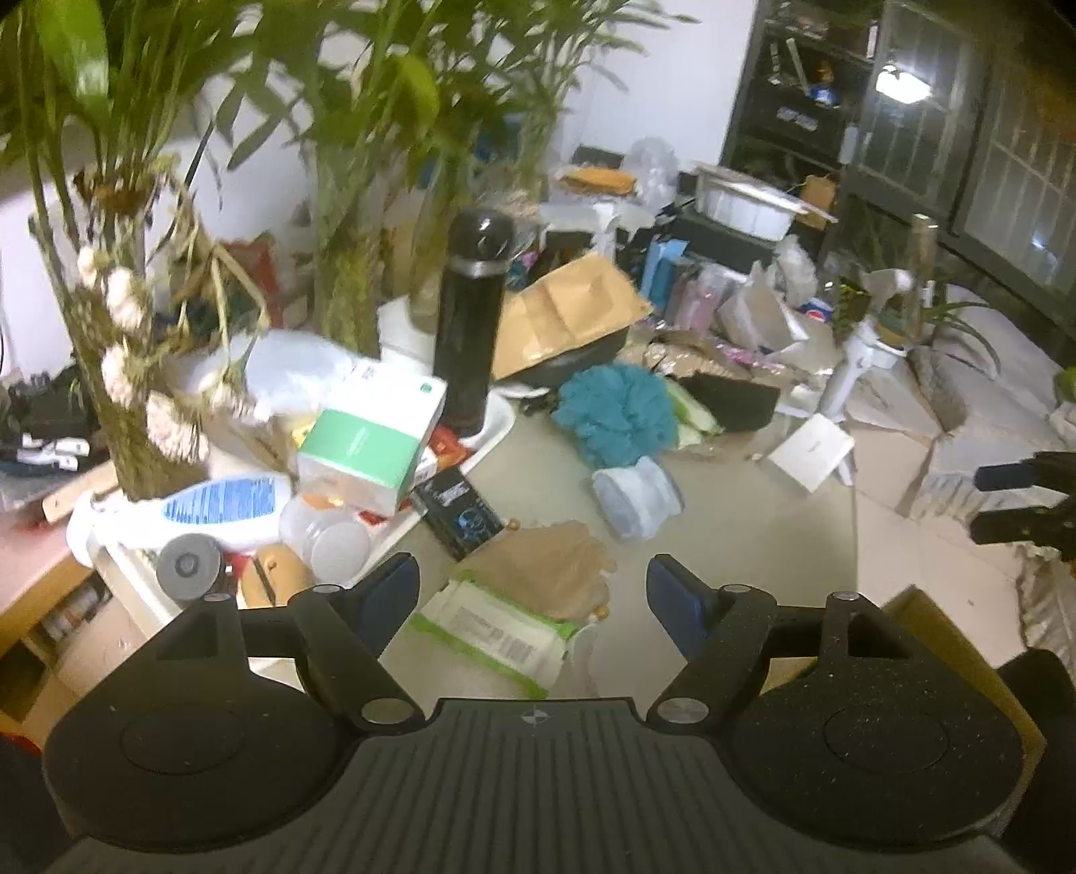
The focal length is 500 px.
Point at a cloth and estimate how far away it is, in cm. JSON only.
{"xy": [618, 408], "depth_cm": 48.9}
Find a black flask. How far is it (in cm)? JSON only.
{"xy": [479, 234], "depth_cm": 39.5}
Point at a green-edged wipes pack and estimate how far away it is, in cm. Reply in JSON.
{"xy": [513, 641], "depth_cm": 33.0}
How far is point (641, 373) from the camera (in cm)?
50.4
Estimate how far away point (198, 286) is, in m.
0.152
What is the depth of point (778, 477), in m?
0.566
